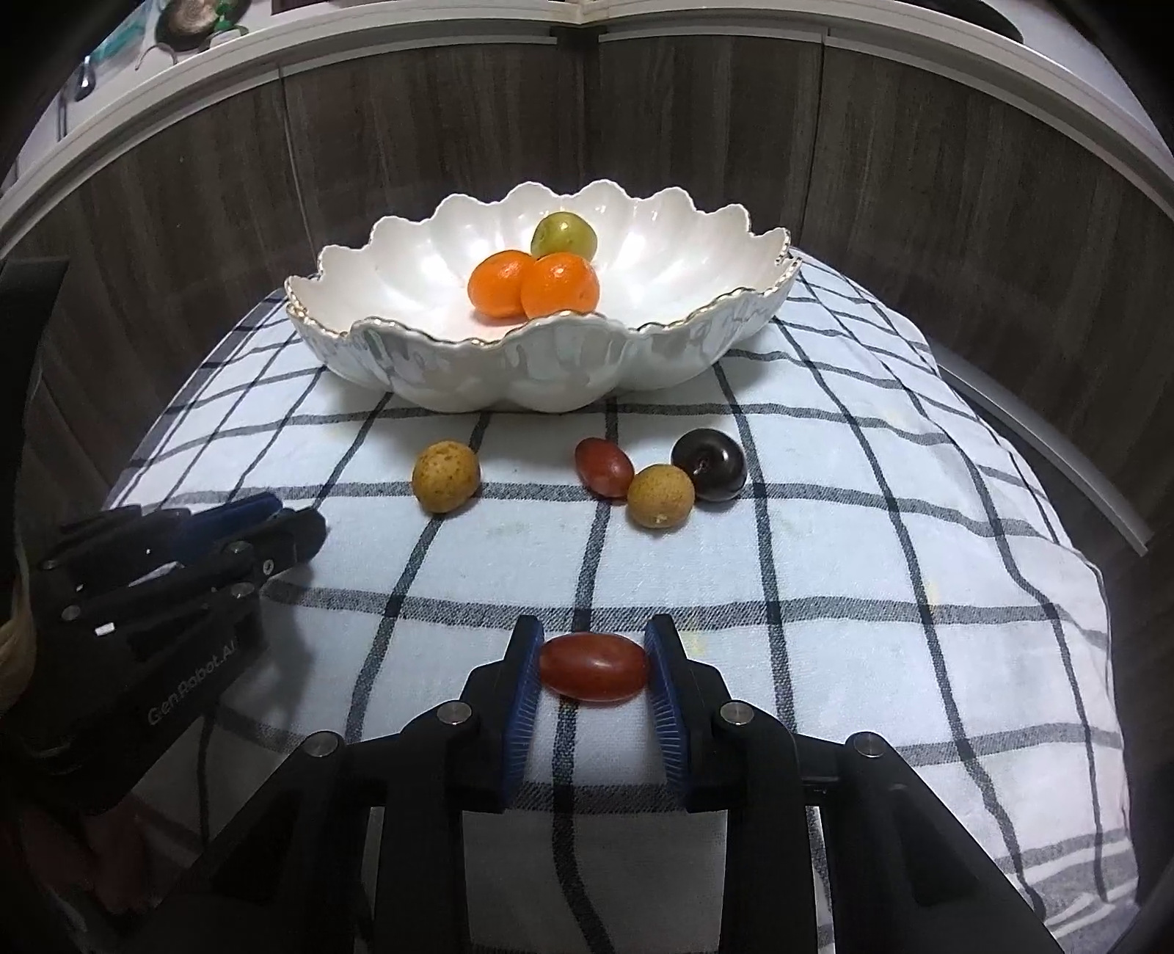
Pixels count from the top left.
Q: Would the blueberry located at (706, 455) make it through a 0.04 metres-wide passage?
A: yes
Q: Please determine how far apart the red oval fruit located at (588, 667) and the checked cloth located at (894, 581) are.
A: 0.116 metres
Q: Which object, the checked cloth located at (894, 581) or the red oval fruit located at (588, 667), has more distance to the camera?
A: the checked cloth
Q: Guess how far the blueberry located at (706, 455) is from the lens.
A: 0.155 metres
